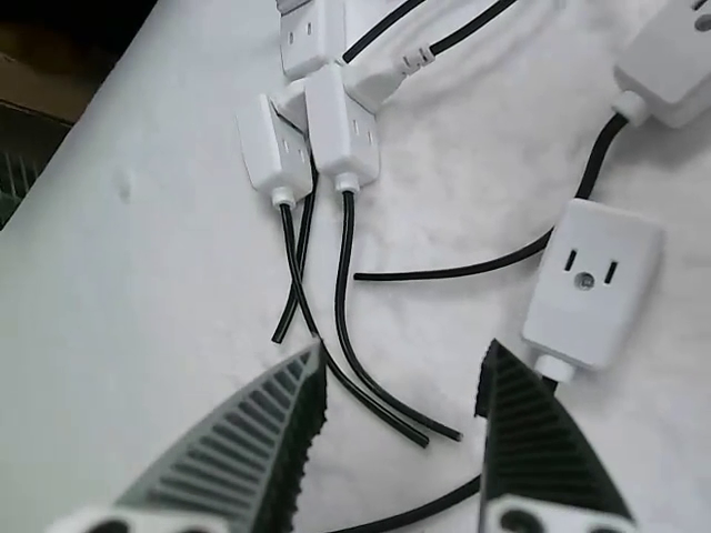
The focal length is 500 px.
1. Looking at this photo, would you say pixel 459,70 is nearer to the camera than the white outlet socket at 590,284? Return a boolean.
False
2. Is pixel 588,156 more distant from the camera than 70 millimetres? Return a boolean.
True
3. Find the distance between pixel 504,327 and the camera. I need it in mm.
184 millimetres.
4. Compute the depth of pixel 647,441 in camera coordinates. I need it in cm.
15.3 centimetres.
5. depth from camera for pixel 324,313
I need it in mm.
231 millimetres.
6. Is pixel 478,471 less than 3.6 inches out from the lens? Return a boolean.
False
